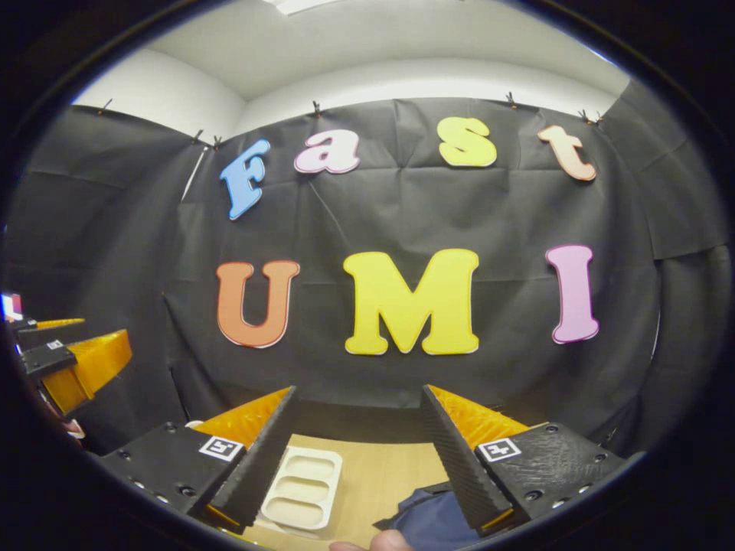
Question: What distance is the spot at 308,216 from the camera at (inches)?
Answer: 27.4 inches

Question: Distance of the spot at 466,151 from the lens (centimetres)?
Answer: 63.0 centimetres

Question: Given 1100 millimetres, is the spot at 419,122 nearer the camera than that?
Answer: yes

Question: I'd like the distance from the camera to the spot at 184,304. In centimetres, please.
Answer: 67.4 centimetres

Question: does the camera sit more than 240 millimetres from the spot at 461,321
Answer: yes

